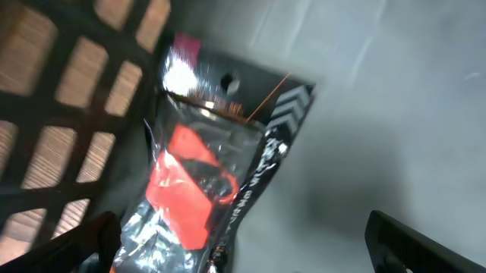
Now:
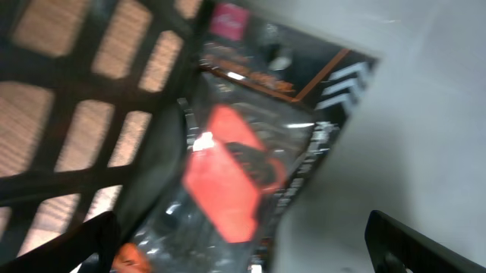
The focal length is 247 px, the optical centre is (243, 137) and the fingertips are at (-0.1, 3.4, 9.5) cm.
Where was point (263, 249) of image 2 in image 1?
[217, 255]
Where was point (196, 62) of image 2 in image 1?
[156, 88]
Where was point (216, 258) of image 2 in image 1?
[174, 263]
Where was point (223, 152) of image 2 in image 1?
[180, 167]
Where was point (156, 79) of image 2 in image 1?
[120, 104]
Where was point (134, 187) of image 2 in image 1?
[102, 200]
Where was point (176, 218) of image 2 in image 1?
[139, 227]
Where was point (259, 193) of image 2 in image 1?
[213, 205]
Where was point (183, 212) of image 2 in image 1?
[145, 222]
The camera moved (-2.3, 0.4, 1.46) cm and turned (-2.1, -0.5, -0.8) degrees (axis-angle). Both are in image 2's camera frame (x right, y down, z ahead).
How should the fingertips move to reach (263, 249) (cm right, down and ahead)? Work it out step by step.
In image 1: (217, 255)
Lens distortion: small
Corrected for the turn = (217, 255) rotated by (2.1, 0.5, 0.8) degrees = (218, 244)
Parallax in x = 218 - 263 = -45 px
Pixels from centre = 218 - 243 = -25 px
Depth = (focal length · move right - pixels from centre · move ahead) / parallax = (247 · (-2.3) - (-25) · 1.46) / (-45) = (-568.1 - (-36.5)) / (-45) = -531.6 / (-45) = 11.8 cm
Right of the camera = (x - centre x) · depth / focal length = (263 - 243) · 11.8 / 247 = 1.0 cm
Down from the camera = (y - centre y) · depth / focal length = (249 - 137) · 11.8 / 247 = 5.4 cm
From the fingertips = (right, down, depth) - fingertips = (1.0, 5.4, 11.8) - (-0.1, 3.4, 9.5) = (1.1, 2.0, 2.3) cm
Between the fingers? no
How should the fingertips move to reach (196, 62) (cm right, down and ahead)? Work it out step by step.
In image 1: (156, 88)
Lens distortion: small
Corrected for the turn = (156, 88) rotated by (2.1, 0.5, 0.8) degrees = (158, 77)
Parallax in x = 158 - 196 = -38 px
Pixels from centre = 158 - 243 = -85 px
Depth = (focal length · move right - pixels from centre · move ahead) / parallax = (247 · (-2.3) - (-85) · 1.46) / (-38) = (-568.1 - (-124.1)) / (-38) = -444 / (-38) = 11.7 cm
Right of the camera = (x - centre x) · depth / focal length = (196 - 243) · 11.7 / 247 = -2.2 cm
Down from the camera = (y - centre y) · depth / focal length = (62 - 137) · 11.7 / 247 = -3.6 cm
From the fingertips = (right, down, depth) - fingertips = (-2.2, -3.6, 11.7) - (-0.1, 3.4, 9.5) = (-2.1, -7.0, 2.2) cm
Between the fingers? no
